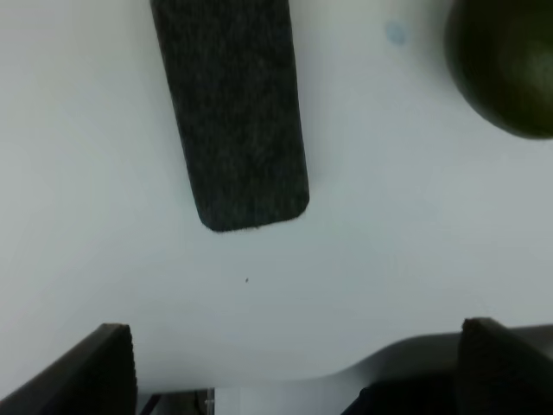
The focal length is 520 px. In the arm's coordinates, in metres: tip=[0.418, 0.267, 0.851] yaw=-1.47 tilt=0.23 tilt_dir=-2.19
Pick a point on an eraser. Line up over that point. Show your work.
Eraser: at (233, 112)
Where the gripper would land: (241, 148)
Gap right in the image ≈ -0.002 m
Gap up in the image ≈ 0.015 m
Image right, in the arm's axes = (cos(yaw), sin(yaw)) = (cos(-1.47), sin(-1.47)) = (0.101, -0.995)
Image up, in the arm's axes = (-sin(yaw), cos(yaw)) = (0.995, 0.101)
Move = gap right × image right + gap up × image up = -0.002 × (0.101, -0.995) + 0.015 × (0.995, 0.101) = (0.015, 0.004) m
New position = tip + move = (0.418, 0.267) + (0.015, 0.004) = (0.433, 0.271) m
Distance to move = √(0.015² + 0.004²) = 0.016 m
Lined up before the move (within 0.02 m)? 0.016 < 0.02, so yes
